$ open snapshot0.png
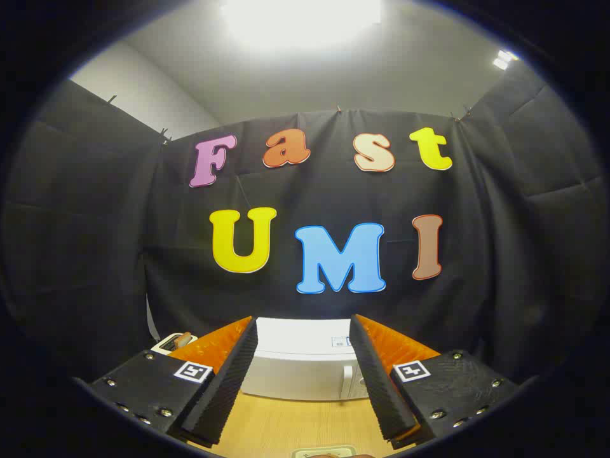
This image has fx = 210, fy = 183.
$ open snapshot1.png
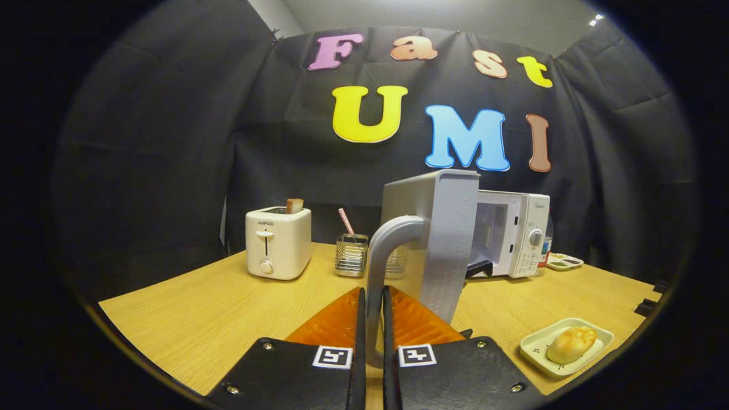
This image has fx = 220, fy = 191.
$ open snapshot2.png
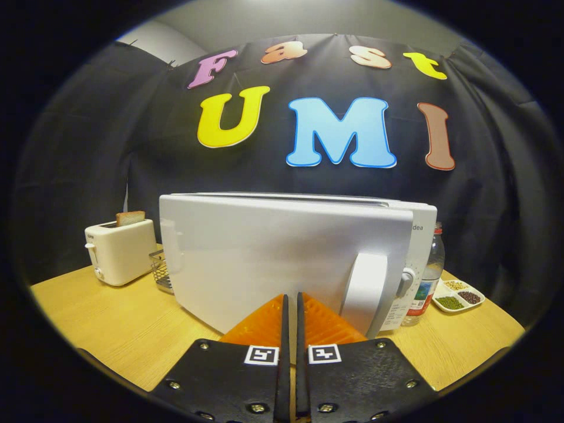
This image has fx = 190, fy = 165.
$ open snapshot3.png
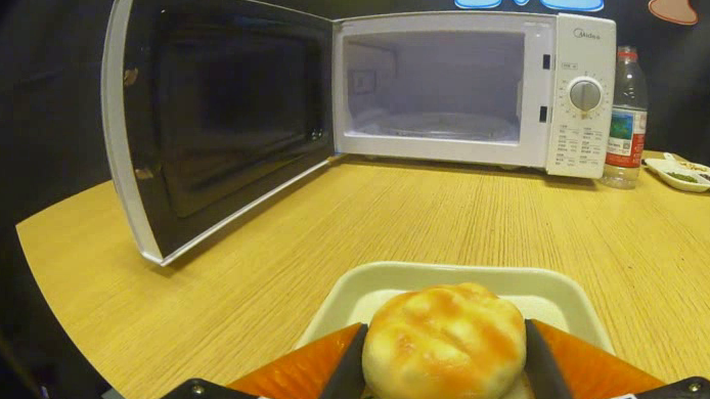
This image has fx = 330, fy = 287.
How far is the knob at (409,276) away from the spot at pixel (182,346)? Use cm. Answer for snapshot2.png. approximately 35.3 cm
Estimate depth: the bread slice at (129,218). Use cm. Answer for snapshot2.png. approximately 38.8 cm
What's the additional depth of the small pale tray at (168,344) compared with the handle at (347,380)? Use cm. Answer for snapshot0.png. approximately 12.4 cm
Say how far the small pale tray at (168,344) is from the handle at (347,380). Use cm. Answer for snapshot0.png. approximately 62.5 cm
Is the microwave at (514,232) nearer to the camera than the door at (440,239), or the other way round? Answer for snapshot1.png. the door
